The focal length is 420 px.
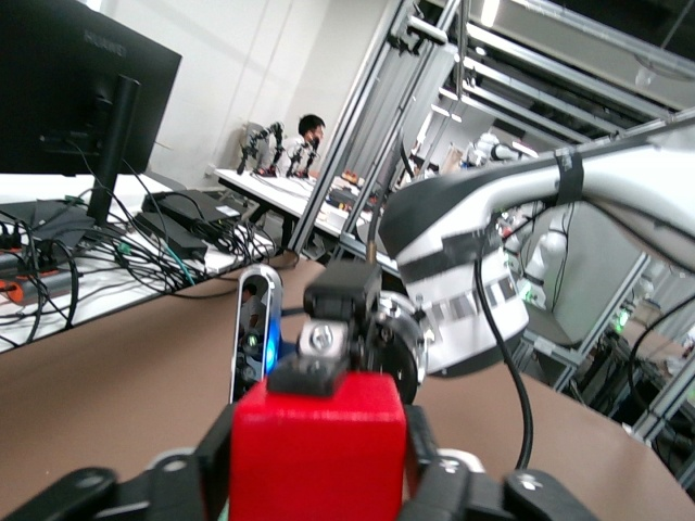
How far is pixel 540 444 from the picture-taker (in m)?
0.938

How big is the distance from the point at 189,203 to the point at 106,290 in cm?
51.5

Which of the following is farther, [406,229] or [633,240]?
[633,240]

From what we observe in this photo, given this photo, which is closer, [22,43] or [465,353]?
[465,353]

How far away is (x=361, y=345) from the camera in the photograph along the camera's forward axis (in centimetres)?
16.8

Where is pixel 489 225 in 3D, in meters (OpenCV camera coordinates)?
(0.132, -0.038, 0.401)

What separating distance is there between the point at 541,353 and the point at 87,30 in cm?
220.3

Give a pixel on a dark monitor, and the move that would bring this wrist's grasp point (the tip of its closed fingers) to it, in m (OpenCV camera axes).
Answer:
(77, 71), offset (-0.502, -0.427, 0.618)

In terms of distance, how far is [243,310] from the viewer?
0.199m

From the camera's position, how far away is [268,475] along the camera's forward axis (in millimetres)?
109

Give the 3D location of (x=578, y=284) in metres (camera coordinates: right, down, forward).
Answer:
(1.302, 0.113, 2.395)

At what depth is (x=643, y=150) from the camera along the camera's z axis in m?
0.397

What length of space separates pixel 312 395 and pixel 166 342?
2.123ft

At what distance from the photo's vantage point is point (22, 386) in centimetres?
49.4

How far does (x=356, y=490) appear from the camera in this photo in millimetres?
109

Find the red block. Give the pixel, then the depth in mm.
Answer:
[318,445], 110 mm

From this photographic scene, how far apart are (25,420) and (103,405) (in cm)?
7.9

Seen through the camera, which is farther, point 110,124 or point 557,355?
point 557,355

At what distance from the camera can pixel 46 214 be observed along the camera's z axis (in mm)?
842
